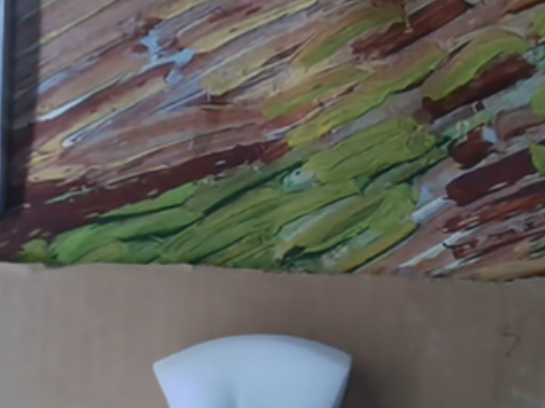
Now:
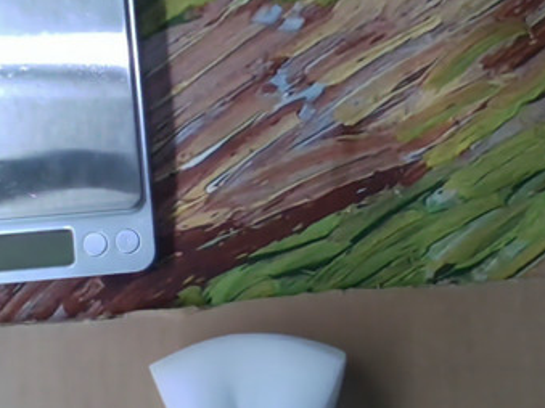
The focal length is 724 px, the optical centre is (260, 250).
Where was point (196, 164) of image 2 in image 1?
[56, 117]
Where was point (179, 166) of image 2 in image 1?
[38, 116]
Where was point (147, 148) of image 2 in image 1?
[3, 94]
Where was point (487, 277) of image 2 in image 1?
[336, 263]
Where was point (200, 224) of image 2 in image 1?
[52, 177]
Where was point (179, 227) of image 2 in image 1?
[30, 178]
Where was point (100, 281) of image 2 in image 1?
out of view
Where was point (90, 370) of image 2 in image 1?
out of view
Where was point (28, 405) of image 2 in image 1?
out of view
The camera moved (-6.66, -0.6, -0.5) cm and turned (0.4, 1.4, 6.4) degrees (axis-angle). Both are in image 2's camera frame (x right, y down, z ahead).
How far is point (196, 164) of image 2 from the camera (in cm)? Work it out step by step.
In image 1: (56, 117)
Lens distortion: small
Corrected for the turn = (56, 117) rotated by (-0.4, -1.4, -6.4) degrees = (24, 146)
Parallax in x = 24 - 196 = -172 px
Pixels from centre = 24 - 260 = -236 px
Depth = (focal length * move right - pixels from centre * move ahead) / parallax = (724 * (-6.66) - (-236) * (-0.5)) / (-172) = (-4821.84 - 118) / (-172) = -4939.84 / (-172) = 28.7 cm
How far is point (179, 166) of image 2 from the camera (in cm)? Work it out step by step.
In image 1: (38, 116)
Lens distortion: small
Corrected for the turn = (38, 116) rotated by (-0.4, -1.4, -6.4) degrees = (5, 147)
Parallax in x = 5 - 179 = -174 px
Pixels from centre = 5 - 260 = -255 px
Depth = (focal length * move right - pixels from centre * move ahead) / parallax = (724 * (-6.66) - (-255) * (-0.5)) / (-174) = (-4821.84 - 127.5) / (-174) = -4949.34 / (-174) = 28.4 cm
